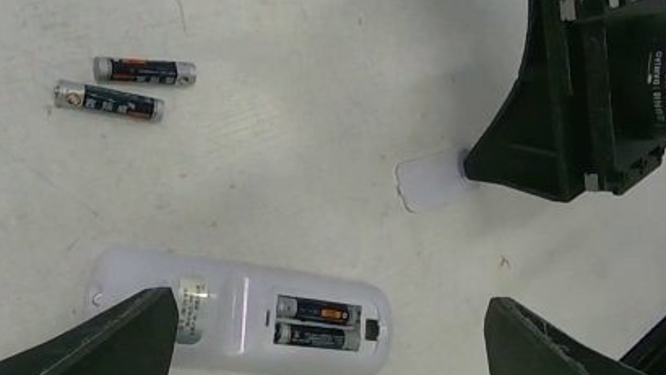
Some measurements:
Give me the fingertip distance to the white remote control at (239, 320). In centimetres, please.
12.3
